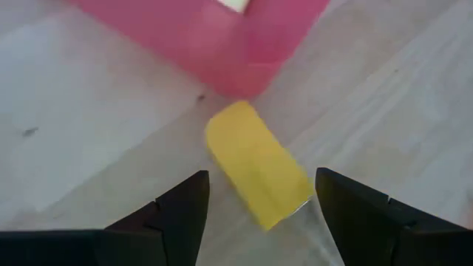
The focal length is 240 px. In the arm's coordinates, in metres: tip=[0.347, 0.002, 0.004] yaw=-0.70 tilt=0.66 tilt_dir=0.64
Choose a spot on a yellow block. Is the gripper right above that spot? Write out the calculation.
Yellow block: at (267, 174)
Spot straight below the gripper: (257, 178)
Gap right in the image ~ 0.005 m
Gap up in the image ~ 0.002 m
Image right, in the arm's axes = (cos(yaw), sin(yaw)) = (cos(-0.70), sin(-0.70)) = (0.765, -0.644)
Image up, in the arm's axes = (-sin(yaw), cos(yaw)) = (0.644, 0.765)
Move = gap right * image right + gap up * image up = 0.005 * (0.765, -0.644) + 0.002 * (0.644, 0.765) = (0.005, -0.002) m
Goal = tip + move = (0.347, 0.002) + (0.005, -0.002) = (0.352, 0.000) m
Length of the move = sqrt(0.005**2 + (-0.002)**2) = 0.005 m
Lined up (within 0.02 m)? 0.005 < 0.02, so yes
